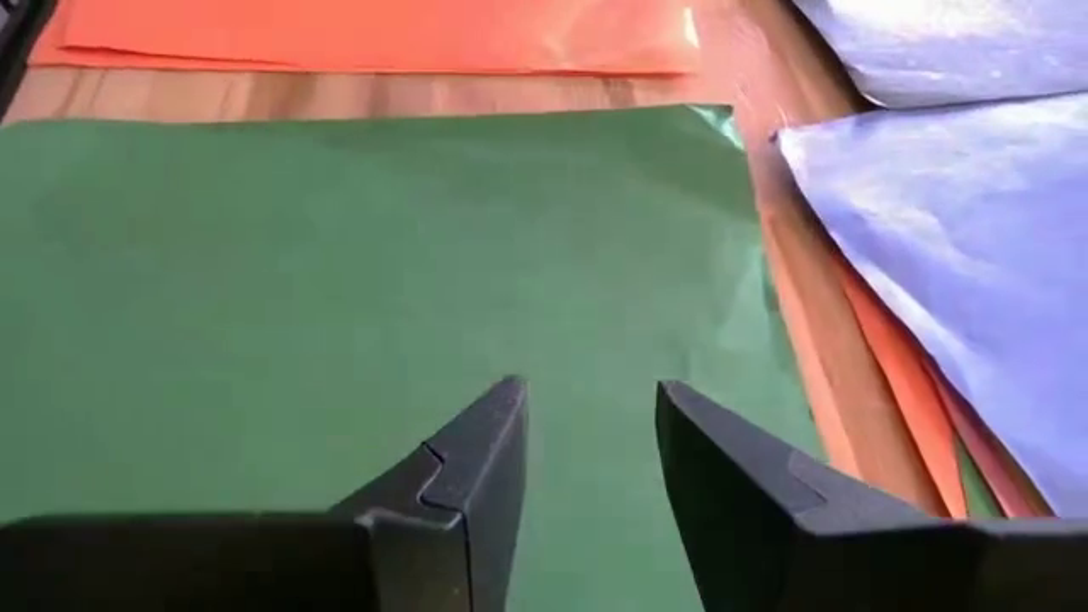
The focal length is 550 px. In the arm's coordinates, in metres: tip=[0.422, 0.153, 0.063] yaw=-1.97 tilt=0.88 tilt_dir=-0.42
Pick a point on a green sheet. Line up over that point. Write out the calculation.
Green sheet: pixel (342, 289)
Going straight down, the gripper lands at: (569, 482)
Error right in the picture: about -0.082 m
Error up in the picture: about 0.066 m
Picture right, in the arm's axes = (cos(yaw), sin(yaw)) = (cos(-1.97), sin(-1.97)) = (-0.389, -0.921)
Picture up, in the arm's axes = (-sin(yaw), cos(yaw)) = (0.921, -0.389)
Move = error right * picture right + error up * picture up = -0.082 * (-0.389, -0.921) + 0.066 * (0.921, -0.389) = (0.093, 0.050) m
New position = tip + move = (0.422, 0.153) + (0.093, 0.050) = (0.515, 0.203) m
Distance to move = sqrt(0.093^2 + 0.050^2) = 0.106 m
Lined up already (within 0.02 m)? 0.106 >= 0.02, so no
